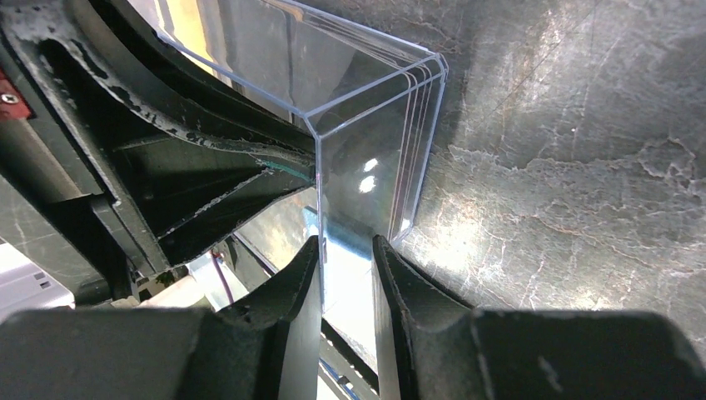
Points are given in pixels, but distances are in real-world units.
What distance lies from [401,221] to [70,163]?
134 mm

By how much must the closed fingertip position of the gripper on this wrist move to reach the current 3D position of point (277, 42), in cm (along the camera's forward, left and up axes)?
(3.4, 3.7, 9.9)

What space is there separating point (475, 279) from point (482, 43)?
0.101 metres

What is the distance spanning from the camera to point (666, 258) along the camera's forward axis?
101 mm

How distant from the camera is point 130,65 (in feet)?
0.279

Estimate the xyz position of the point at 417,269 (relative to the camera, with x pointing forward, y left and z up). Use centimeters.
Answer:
(19.5, -3.6, -3.7)

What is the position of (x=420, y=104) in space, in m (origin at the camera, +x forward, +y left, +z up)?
(0.135, -0.026, 0.036)

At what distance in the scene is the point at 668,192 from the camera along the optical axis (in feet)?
0.306

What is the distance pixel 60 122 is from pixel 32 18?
0.023 meters

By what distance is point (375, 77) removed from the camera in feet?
0.477

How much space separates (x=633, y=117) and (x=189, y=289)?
1.073 meters

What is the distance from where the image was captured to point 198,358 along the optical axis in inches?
1.44

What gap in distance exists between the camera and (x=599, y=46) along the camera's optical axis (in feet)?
0.294

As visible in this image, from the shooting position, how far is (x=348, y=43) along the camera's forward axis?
5.92 inches

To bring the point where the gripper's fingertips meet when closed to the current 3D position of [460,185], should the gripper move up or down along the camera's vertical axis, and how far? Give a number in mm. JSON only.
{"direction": "up", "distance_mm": 24}

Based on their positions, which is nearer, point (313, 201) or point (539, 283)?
point (539, 283)

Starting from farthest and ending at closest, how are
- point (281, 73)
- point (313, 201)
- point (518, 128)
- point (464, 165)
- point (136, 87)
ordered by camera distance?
point (313, 201) → point (281, 73) → point (464, 165) → point (518, 128) → point (136, 87)

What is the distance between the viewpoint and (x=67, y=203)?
0.096 m

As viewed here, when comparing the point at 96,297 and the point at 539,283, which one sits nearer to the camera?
the point at 96,297

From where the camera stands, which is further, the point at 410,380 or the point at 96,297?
the point at 96,297

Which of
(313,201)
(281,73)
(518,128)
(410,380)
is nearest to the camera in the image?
(410,380)

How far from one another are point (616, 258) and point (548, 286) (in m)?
0.029

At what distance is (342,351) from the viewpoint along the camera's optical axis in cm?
35.6

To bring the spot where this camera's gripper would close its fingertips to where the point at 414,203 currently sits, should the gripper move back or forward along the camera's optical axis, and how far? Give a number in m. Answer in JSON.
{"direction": "forward", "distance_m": 0.020}

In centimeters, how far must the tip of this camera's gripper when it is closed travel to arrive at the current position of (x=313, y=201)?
10.2

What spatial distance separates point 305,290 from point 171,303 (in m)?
1.018

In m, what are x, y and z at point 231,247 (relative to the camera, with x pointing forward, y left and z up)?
(0.476, 0.158, -0.060)
